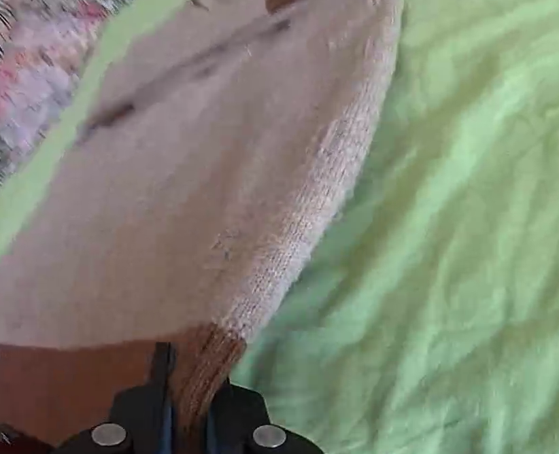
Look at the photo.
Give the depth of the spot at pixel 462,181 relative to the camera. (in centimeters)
Roughly 14.9 cm from the viewpoint.

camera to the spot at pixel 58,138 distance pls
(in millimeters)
Maybe 666 mm.

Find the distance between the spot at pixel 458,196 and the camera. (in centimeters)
Close to 14.7 cm.

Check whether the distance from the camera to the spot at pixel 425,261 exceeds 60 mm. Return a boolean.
true

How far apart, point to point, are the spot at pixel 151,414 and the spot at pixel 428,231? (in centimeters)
My estimate is 11.1 cm.

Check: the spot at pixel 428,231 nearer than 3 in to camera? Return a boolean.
false

